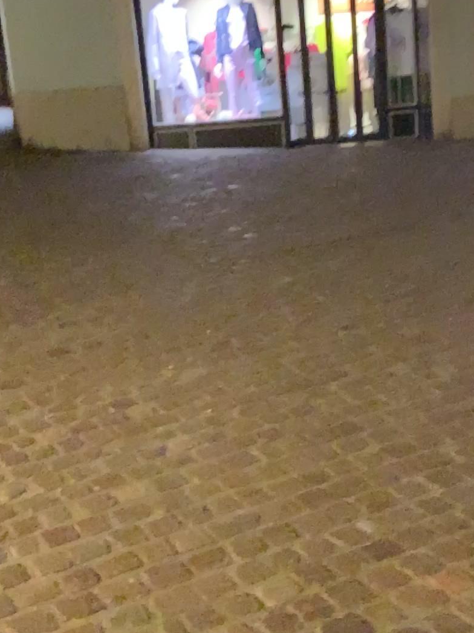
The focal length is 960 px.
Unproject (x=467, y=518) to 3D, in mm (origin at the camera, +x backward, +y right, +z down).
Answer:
(-2543, 618, 544)

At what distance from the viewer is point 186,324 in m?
4.20

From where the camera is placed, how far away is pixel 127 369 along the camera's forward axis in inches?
145

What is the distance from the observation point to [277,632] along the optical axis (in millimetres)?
2118

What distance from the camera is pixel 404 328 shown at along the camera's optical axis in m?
4.02

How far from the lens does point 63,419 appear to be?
3.26 metres

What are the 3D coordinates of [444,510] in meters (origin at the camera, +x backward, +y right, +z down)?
(-2.60, 0.57, 0.53)

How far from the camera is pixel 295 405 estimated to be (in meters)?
3.29

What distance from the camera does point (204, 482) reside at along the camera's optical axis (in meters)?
2.79

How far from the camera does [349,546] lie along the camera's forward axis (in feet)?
8.01

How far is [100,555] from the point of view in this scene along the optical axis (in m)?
2.45

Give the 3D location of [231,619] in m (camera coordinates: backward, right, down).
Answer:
(-2.17, -0.01, 0.69)
